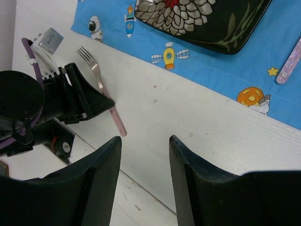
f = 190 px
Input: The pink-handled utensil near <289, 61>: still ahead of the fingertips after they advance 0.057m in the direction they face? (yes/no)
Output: Yes
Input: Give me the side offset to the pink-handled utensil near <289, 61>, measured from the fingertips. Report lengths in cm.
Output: Right: 18.1cm
